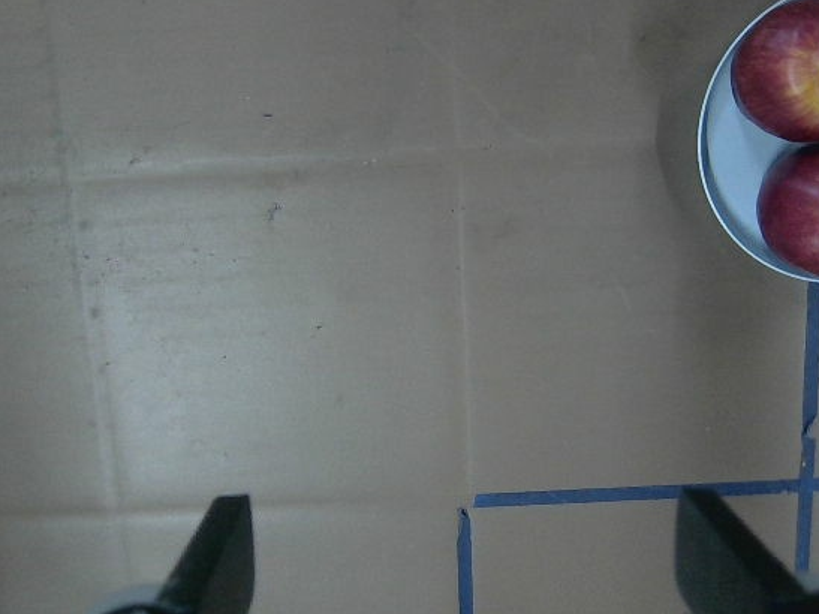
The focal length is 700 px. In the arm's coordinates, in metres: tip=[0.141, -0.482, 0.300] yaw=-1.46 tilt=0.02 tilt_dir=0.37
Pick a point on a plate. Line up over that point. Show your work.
Plate: pixel (737, 152)
Spot straight below the gripper: (433, 307)
Gap right in the picture ≈ 0.193 m
Gap up in the picture ≈ 0.097 m
Picture right, in the arm's axes = (cos(yaw), sin(yaw)) = (cos(-1.46), sin(-1.46)) = (0.111, -0.994)
Picture up, in the arm's axes = (-sin(yaw), cos(yaw)) = (0.994, 0.111)
Move = gap right · picture right + gap up · picture up = 0.193 · (0.111, -0.994) + 0.097 · (0.994, 0.111) = (0.118, -0.181) m
Goal = tip + move = (0.141, -0.482) + (0.118, -0.181) = (0.259, -0.663) m
Length of the move = √(0.118² + (-0.181)²) = 0.216 m
Lined up before the move (within 0.02 m)? 0.216 ≥ 0.02, so no
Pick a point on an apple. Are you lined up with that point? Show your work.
Apple: pixel (810, 63)
Spot straight below the gripper: (433, 307)
Gap right in the picture ≈ 0.201 m
Gap up in the picture ≈ 0.139 m
Picture right, in the arm's axes = (cos(yaw), sin(yaw)) = (cos(-1.46), sin(-1.46)) = (0.111, -0.994)
Picture up, in the arm's axes = (-sin(yaw), cos(yaw)) = (0.994, 0.111)
Move = gap right · picture right + gap up · picture up = 0.201 · (0.111, -0.994) + 0.139 · (0.994, 0.111) = (0.160, -0.184) m
Goal = tip + move = (0.141, -0.482) + (0.160, -0.184) = (0.301, -0.666) m
Length of the move = √(0.160² + (-0.184)²) = 0.244 m
Lined up (within 0.02 m)? 0.244 ≥ 0.02, so no
